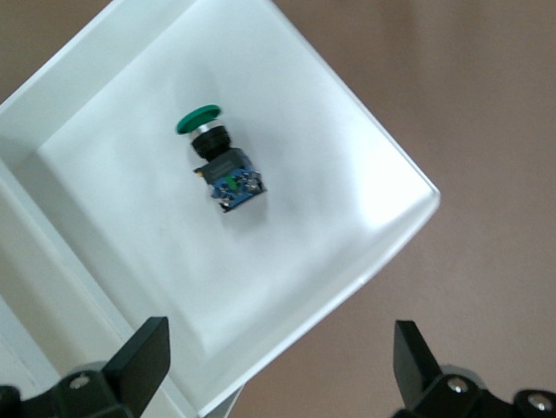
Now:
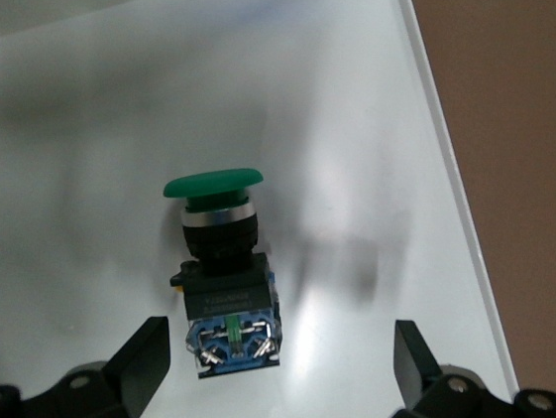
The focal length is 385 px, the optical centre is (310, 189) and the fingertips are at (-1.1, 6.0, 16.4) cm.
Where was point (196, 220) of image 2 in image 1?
[193, 136]
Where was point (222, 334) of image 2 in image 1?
[227, 187]
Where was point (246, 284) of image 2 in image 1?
[227, 157]
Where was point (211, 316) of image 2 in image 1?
[217, 179]
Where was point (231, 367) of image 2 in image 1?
[237, 202]
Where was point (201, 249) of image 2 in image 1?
[202, 148]
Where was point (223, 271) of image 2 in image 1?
[216, 156]
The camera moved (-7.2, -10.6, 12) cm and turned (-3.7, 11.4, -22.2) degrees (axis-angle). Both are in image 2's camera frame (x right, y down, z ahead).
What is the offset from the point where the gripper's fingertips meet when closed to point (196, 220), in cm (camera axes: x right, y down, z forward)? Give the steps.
Same point in image 1: (193, 136)
Lens distortion: small
With the camera's turn undone = (193, 136) rotated by (3.7, -11.4, 22.2) degrees = (140, 46)
Parallax in y = 46 - 220 = -174 px
Pixels from centre = 46 - 189 = -143 px
Depth = (focal length * move down - pixels from centre * move ahead) / parallax = (385 * (-10.6) - (-143) * 12) / (-174) = (-4081 - (-1716)) / (-174) = -2365 / (-174) = 13.6 cm
Right of the camera = (x - centre x) * depth / focal length = (196 - 310) * 13.6 / 385 = -4.0 cm
Down from the camera = (y - centre y) * depth / focal length = (220 - 189) * 13.6 / 385 = 1.1 cm
Offset = (right, down, depth) - fingertips = (-4.0, 1.1, 13.6) - (-1.1, 6.0, 16.4) = (-2.9, -4.9, -2.8) cm
If I closed now, would that point be between the fingertips? no
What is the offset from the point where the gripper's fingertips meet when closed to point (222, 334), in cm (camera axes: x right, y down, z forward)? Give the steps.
Same point in image 1: (227, 187)
Lens distortion: small
With the camera's turn undone = (227, 187) rotated by (3.7, -11.4, 22.2) degrees = (156, 113)
Parallax in y = 113 - 334 = -221 px
Pixels from centre = 113 - 189 = -76 px
Depth = (focal length * move down - pixels from centre * move ahead) / parallax = (385 * (-10.6) - (-76) * 12) / (-221) = (-4081 - (-912)) / (-221) = -3169 / (-221) = 14.3 cm
Right of the camera = (x - centre x) * depth / focal length = (222 - 310) * 14.3 / 385 = -3.3 cm
Down from the camera = (y - centre y) * depth / focal length = (334 - 189) * 14.3 / 385 = 5.4 cm
Offset = (right, down, depth) - fingertips = (-3.3, 5.4, 14.3) - (-1.1, 6.0, 16.4) = (-2.2, -0.6, -2.1) cm
If I closed now, would that point be between the fingertips? maybe
